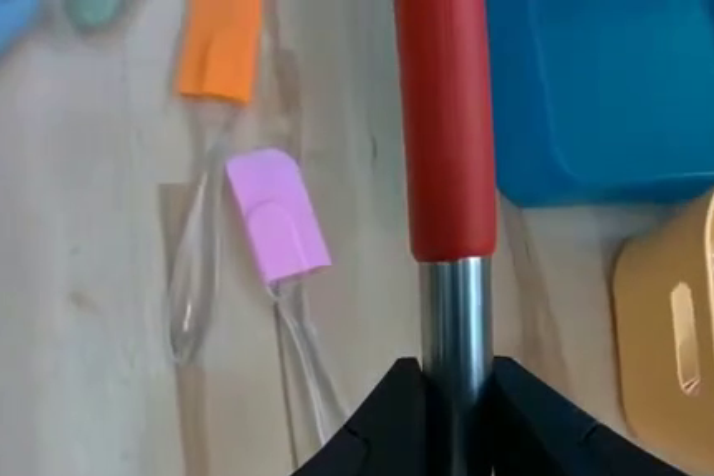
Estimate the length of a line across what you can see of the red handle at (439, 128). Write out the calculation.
Physical size ≈ 1.4 cm
Opposite edges: (404, 131), (490, 126)
Size in pixels = √((490 − 404)² + (131 − 126)²) = 86 px
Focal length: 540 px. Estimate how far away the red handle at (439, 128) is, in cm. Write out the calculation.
Distance = focal length × physical size ÷ size in pixels = 540 × 1.4 ÷ 86 = 8.8 cm
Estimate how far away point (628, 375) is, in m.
0.280
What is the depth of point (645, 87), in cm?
31.7
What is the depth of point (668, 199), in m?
0.294
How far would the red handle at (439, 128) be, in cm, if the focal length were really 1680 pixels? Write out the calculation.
Distance = focal length × physical size ÷ size in pixels = 1680 × 1.4 ÷ 86 = 27.3 cm
